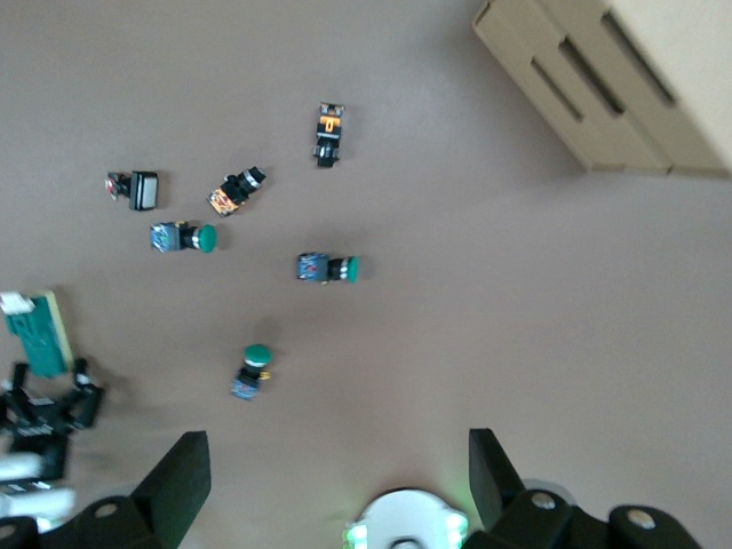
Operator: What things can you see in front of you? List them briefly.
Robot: Small switch-like parts, a beige cabinet-like unit, a green object, a white device with green lights, black gripper fingers
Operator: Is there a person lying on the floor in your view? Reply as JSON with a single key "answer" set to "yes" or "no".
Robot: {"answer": "no"}
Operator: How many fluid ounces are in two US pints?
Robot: 32 fluid ounces
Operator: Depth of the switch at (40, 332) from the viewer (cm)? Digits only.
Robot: 61.5
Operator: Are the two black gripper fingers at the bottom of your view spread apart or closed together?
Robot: They are spread apart.
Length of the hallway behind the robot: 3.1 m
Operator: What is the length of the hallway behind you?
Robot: 3.1 m
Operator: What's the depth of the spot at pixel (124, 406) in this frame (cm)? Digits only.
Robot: 68.4
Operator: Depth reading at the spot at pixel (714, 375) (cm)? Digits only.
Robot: 65.3
